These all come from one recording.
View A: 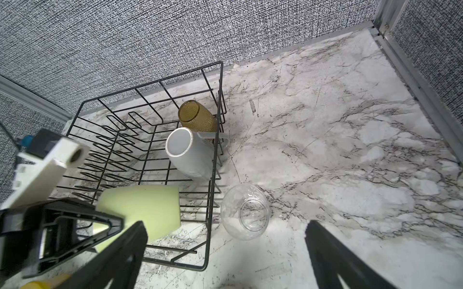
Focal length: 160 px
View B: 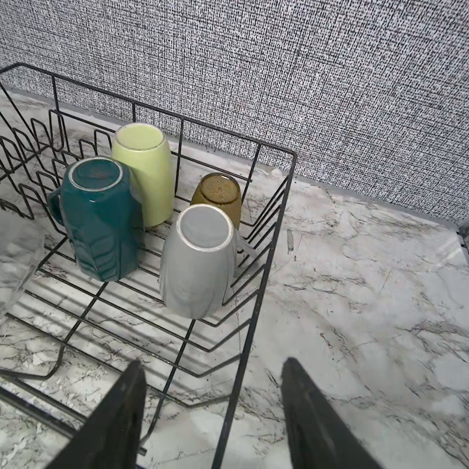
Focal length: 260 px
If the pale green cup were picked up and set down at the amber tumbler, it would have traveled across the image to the right.
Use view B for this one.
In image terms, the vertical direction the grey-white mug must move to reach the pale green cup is up.
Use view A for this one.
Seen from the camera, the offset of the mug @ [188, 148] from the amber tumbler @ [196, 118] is 0.2 cm left, 5.2 cm down and 6.4 cm back.
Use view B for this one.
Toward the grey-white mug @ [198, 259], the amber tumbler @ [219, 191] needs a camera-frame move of 2.0 cm left, 6.4 cm down and 8.0 cm back.
